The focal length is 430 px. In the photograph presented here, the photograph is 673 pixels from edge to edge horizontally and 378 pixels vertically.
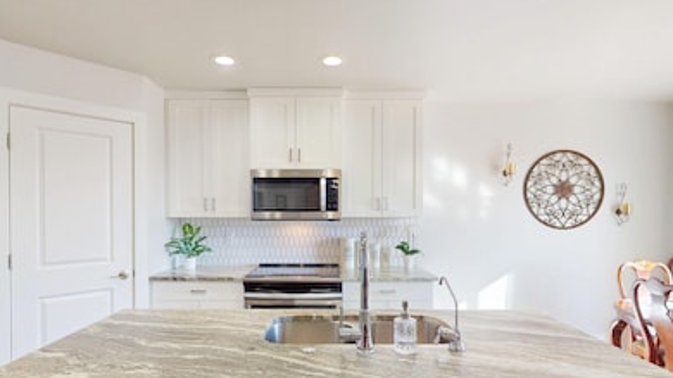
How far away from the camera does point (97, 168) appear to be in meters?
3.02

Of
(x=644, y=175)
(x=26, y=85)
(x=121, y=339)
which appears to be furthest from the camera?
(x=644, y=175)

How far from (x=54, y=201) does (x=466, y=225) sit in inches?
133

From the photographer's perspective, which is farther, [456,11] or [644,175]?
[644,175]

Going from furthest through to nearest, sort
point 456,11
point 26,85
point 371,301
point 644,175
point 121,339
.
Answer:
1. point 644,175
2. point 371,301
3. point 26,85
4. point 456,11
5. point 121,339

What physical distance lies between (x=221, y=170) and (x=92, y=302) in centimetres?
143

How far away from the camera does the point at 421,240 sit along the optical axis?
411 cm

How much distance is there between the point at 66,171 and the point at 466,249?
3377 millimetres

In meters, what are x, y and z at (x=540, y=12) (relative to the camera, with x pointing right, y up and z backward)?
(1.05, 0.89, -2.30)

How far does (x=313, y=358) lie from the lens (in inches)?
53.4

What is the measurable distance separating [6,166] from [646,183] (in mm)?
5208

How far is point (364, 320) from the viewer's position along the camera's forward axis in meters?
1.46

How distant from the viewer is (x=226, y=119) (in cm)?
376

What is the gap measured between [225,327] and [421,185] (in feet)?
7.98

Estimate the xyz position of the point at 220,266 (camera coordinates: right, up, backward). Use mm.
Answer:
(-1068, -721, -3895)

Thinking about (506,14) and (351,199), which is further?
(351,199)

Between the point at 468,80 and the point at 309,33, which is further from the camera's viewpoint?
the point at 468,80

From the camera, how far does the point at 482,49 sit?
282 centimetres

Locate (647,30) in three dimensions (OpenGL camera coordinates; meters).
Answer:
(1.76, 0.89, -2.55)

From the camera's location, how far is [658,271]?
3.78 meters

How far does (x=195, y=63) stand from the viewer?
9.98 feet

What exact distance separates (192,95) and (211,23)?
4.79 feet

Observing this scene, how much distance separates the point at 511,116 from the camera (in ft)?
13.8
